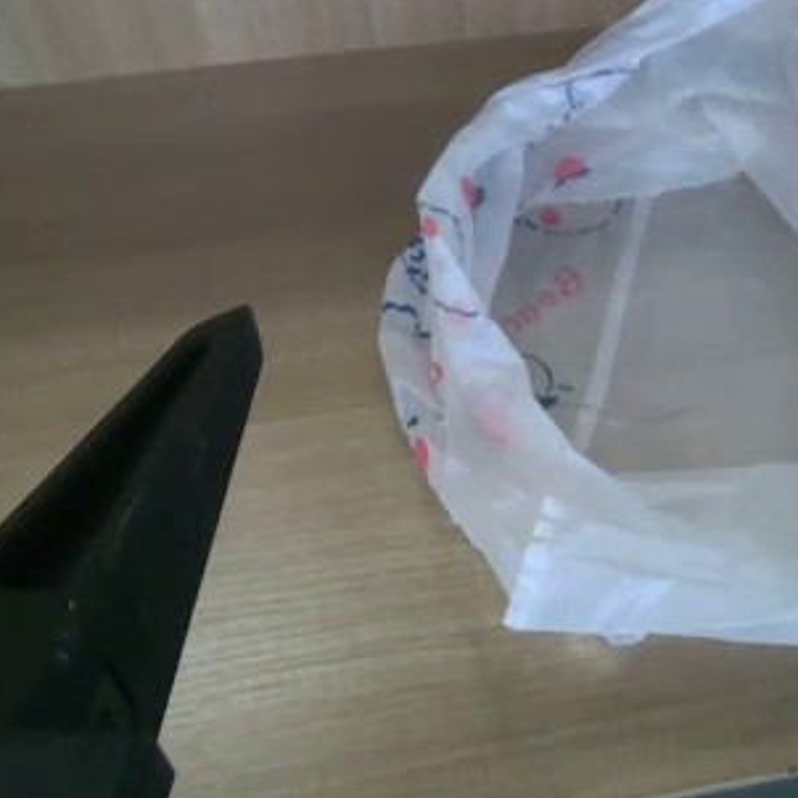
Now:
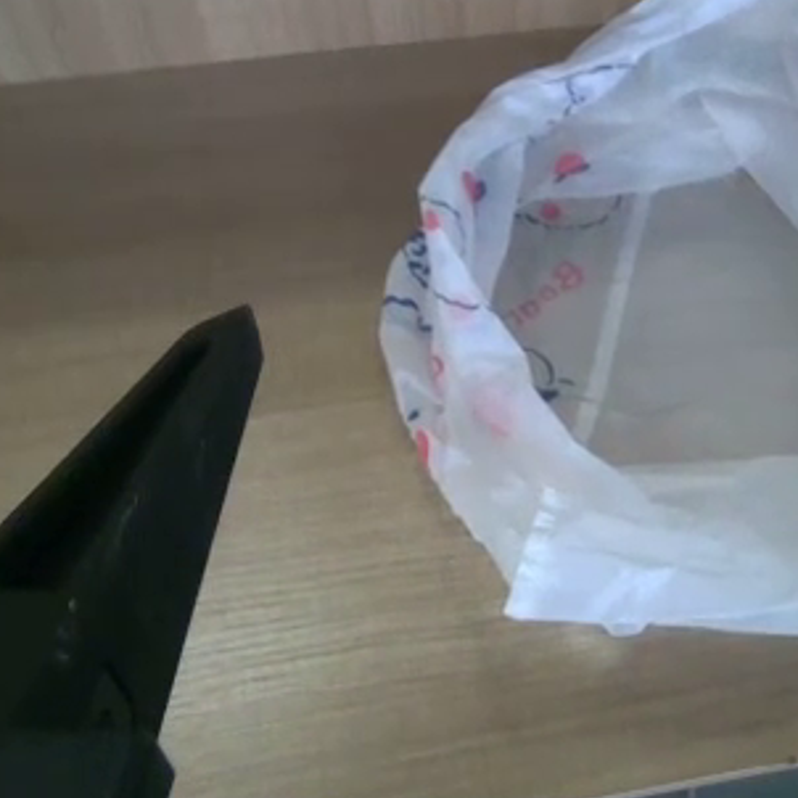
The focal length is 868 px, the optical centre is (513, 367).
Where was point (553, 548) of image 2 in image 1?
[552, 558]
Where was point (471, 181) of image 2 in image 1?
[470, 186]
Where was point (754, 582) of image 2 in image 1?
[754, 592]
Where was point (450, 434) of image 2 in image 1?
[448, 442]
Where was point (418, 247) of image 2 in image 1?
[417, 252]
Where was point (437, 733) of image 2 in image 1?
[436, 742]
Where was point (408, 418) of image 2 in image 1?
[407, 426]
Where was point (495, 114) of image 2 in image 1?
[494, 120]
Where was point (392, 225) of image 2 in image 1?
[391, 231]
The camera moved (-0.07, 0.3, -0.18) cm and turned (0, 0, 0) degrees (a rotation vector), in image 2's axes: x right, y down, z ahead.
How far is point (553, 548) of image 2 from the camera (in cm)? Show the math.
Same point in image 1: (552, 558)
Lens distortion: small
With the camera's turn undone = (552, 558) rotated by (0, 0, 0) degrees = (552, 558)
Shift in y = 558 - 548 = 10 px
Pixels from centre = 558 - 367 = 191 px
Depth = (focal length * move down - pixels from centre * move ahead) / shift = (868 * 0.3 - 191 * (-0.18)) / 10 = (260.4 - (-34.38)) / 10 = 294.78 / 10 = 29.5 cm
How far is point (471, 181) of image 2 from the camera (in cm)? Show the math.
Same point in image 1: (470, 186)
Lens distortion: small
With the camera's turn undone = (470, 186) rotated by (0, 0, 0) degrees = (470, 186)
Shift in y = 186 - 181 = 5 px, too small to triangulate
Estimated depth ≈ 41.9 cm
